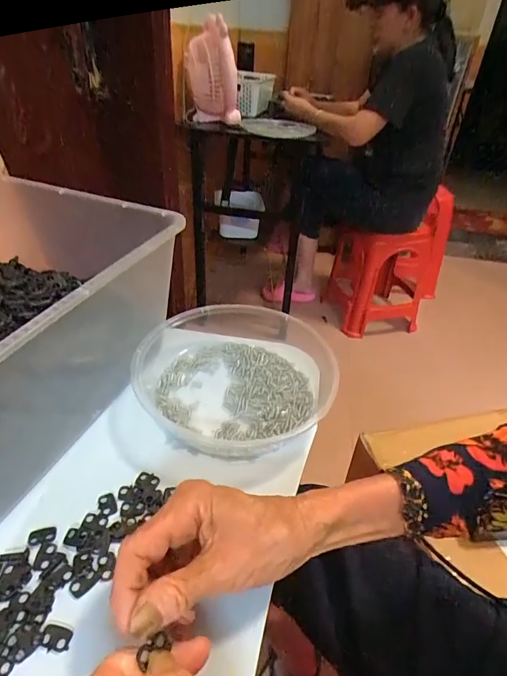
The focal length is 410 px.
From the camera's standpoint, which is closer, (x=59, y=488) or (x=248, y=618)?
(x=248, y=618)

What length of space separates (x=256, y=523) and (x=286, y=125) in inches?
53.23

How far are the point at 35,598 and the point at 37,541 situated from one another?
0.128 feet

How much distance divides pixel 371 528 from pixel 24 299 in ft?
1.09

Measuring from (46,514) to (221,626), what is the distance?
0.15 meters

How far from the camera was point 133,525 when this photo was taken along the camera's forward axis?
29.6 cm

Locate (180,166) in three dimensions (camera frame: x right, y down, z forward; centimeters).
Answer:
(-23.1, -53.7, 131.6)

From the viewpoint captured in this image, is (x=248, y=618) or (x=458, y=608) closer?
(x=248, y=618)

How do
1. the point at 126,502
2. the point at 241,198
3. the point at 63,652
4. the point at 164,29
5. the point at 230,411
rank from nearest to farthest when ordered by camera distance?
the point at 63,652, the point at 126,502, the point at 230,411, the point at 164,29, the point at 241,198

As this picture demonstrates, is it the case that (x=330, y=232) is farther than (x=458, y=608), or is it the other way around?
(x=330, y=232)

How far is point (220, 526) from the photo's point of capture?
0.23 m

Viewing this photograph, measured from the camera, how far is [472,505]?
280 millimetres

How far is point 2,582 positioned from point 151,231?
1.007 ft

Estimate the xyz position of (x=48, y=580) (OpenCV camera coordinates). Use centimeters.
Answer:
(-13.5, 16.0, 26.3)

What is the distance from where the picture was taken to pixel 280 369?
1.399ft

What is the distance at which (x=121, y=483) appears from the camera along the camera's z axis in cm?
32.3

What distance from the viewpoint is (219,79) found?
1.23m

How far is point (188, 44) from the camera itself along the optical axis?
1.17 meters

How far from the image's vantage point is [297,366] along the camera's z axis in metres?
0.44

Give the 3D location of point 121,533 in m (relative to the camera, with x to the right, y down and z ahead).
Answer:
(-0.095, 0.142, 0.290)

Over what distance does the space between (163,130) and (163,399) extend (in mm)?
1124

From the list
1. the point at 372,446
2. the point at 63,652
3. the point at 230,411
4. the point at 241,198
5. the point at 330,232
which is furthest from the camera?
the point at 330,232

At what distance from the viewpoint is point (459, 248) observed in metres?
2.38
